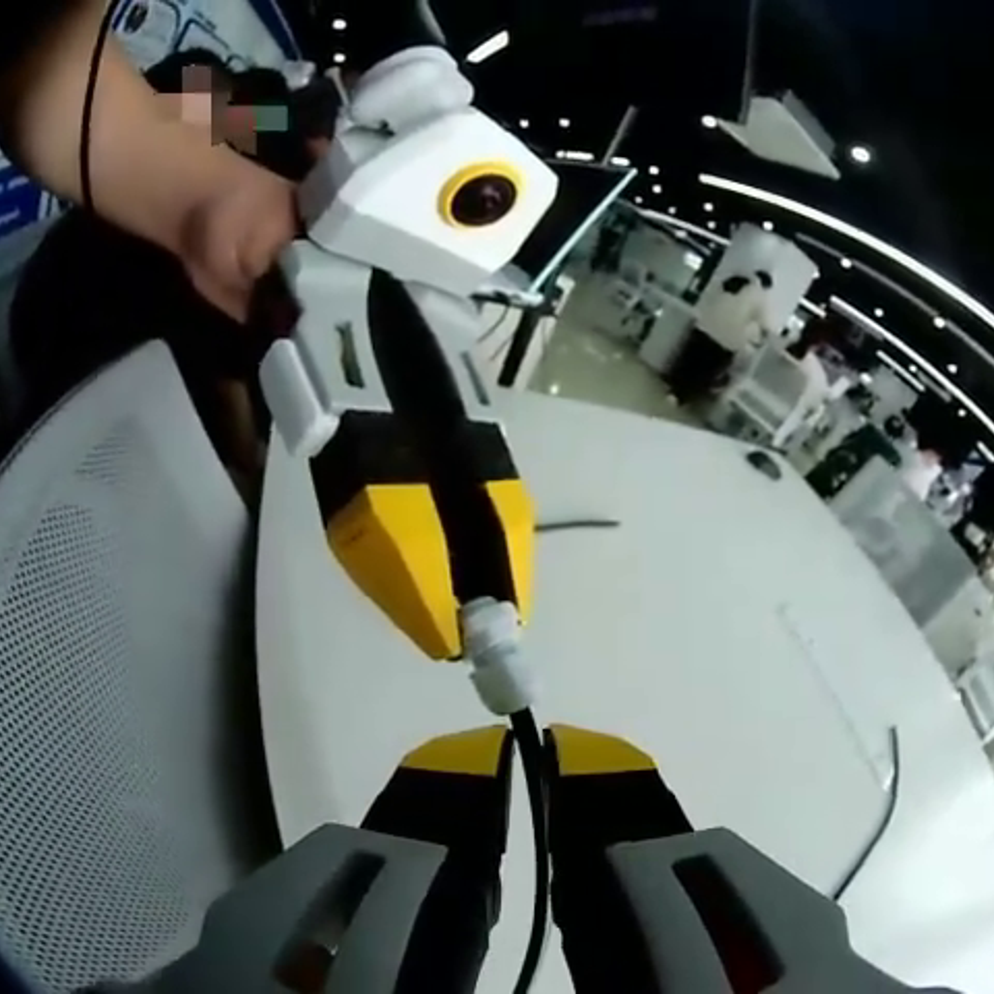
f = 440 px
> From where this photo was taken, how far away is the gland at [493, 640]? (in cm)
About 10.9cm.
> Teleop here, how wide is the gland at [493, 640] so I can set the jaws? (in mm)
About 14mm.
